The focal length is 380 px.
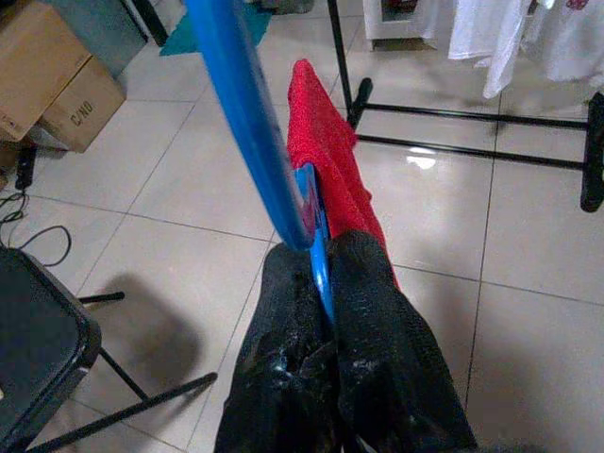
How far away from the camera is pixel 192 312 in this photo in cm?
106.2

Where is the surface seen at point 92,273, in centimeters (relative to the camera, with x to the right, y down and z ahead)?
(-65.7, 16.0, 119.7)

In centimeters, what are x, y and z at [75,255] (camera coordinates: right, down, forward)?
(-74.1, 10.9, 124.8)

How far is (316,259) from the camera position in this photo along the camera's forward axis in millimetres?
76

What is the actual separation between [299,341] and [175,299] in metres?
1.112

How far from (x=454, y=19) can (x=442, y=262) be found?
1.697 feet

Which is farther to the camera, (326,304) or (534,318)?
(534,318)

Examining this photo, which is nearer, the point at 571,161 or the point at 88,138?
the point at 571,161

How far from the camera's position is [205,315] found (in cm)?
104.8

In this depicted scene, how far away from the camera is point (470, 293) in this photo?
34.34 inches

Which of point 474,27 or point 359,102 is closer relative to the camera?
point 474,27

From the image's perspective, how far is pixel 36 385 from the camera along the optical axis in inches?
25.01

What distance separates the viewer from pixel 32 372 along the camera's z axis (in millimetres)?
650

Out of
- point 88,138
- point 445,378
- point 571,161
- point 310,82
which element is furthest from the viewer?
point 88,138

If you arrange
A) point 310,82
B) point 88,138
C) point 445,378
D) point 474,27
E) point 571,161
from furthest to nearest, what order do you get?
point 88,138, point 571,161, point 474,27, point 310,82, point 445,378

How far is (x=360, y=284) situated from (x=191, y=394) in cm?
101.8

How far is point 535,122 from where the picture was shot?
1.060 m

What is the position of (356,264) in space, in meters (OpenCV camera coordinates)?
(0.010, 0.008, 0.075)

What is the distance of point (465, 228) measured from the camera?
3.117ft

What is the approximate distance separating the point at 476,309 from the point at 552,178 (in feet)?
1.381

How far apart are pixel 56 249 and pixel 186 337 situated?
0.616m

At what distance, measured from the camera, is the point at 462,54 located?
749 millimetres

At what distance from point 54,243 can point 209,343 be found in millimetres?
713
